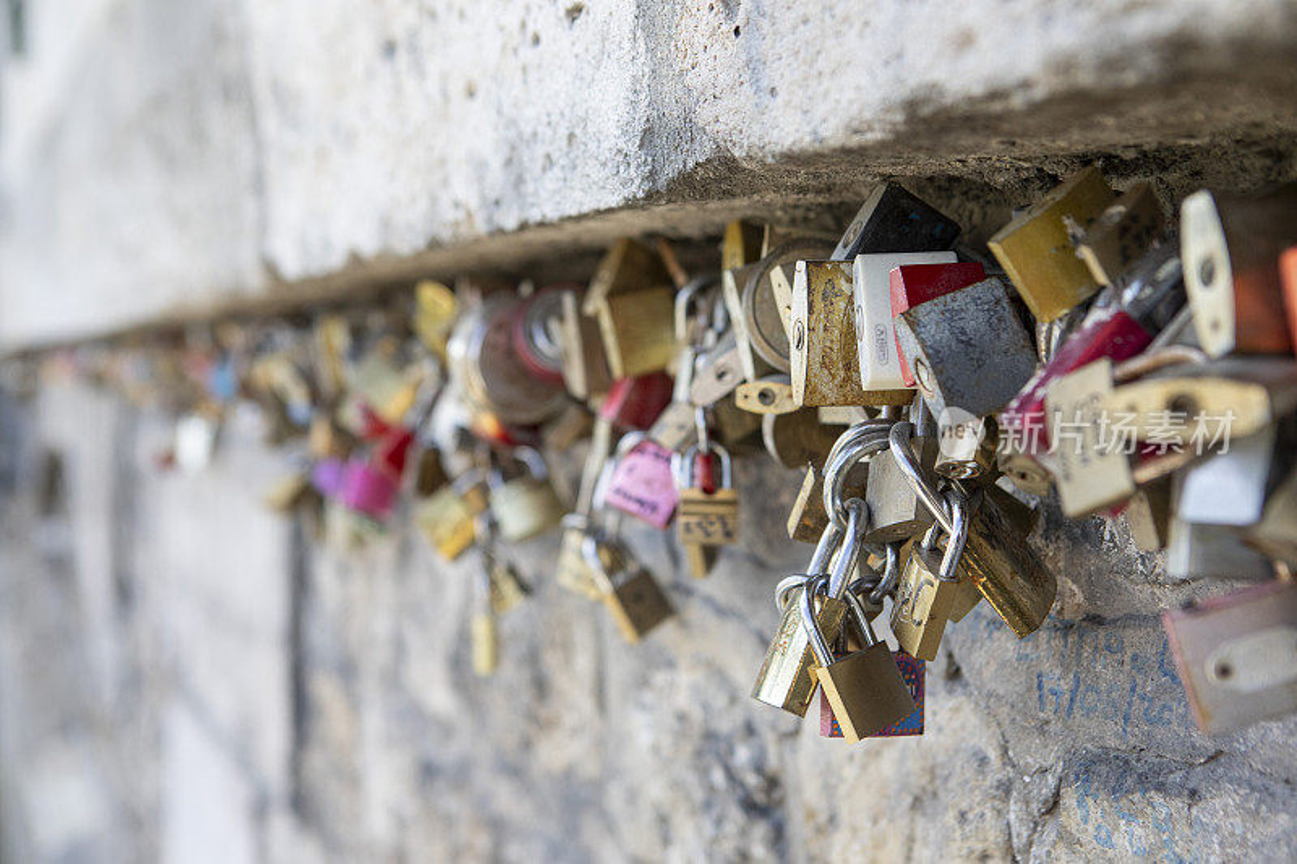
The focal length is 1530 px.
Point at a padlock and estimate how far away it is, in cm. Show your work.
Location: (830, 613)
Endpoints: (775, 707), (860, 501)
Size in the image = sqrt((860 - 775)^2 + (707 - 501)^2) = 223 px
True size ≈ 7.4 cm
Depth = focal length * true size / size in the image = 1530 * 7.4 / 223 = 50.8 cm
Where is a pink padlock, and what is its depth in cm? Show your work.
Location: (642, 482)
Endpoints: (631, 433), (655, 527)
Size in the image = sqrt((655 - 631)^2 + (527 - 433)^2) = 97 px
True size ≈ 4.2 cm
Depth = focal length * true size / size in the image = 1530 * 4.2 / 97 = 66.2 cm
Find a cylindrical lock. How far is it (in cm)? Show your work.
Location: (498, 365)
Endpoints: (469, 310), (530, 423)
Size in the image = sqrt((530 - 469)^2 + (423 - 310)^2) = 128 px
True size ≈ 6.7 cm
Depth = focal length * true size / size in the image = 1530 * 6.7 / 128 = 80.1 cm
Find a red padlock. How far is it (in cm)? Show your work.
Location: (926, 290)
Endpoints: (897, 359), (947, 265)
Size in the image = sqrt((947 - 897)^2 + (359 - 265)^2) = 106 px
True size ≈ 3.5 cm
Depth = focal length * true size / size in the image = 1530 * 3.5 / 106 = 50.5 cm
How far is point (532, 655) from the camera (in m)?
0.964
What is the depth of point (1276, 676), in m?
0.412
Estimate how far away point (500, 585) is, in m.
0.841
